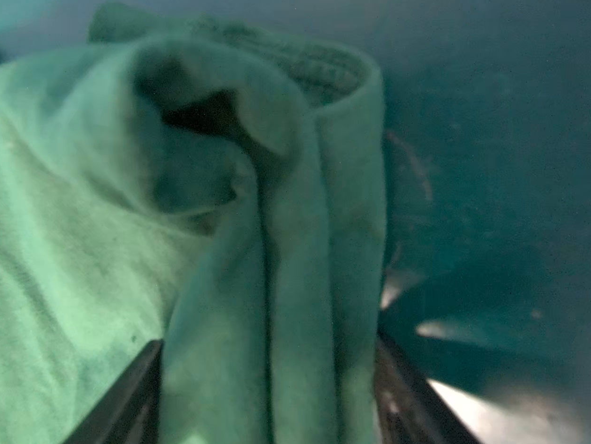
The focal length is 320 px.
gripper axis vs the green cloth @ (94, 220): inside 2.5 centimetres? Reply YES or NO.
NO
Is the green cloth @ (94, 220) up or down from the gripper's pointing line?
Move the gripper up.
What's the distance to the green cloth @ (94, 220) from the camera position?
I'd estimate 9.6 centimetres.
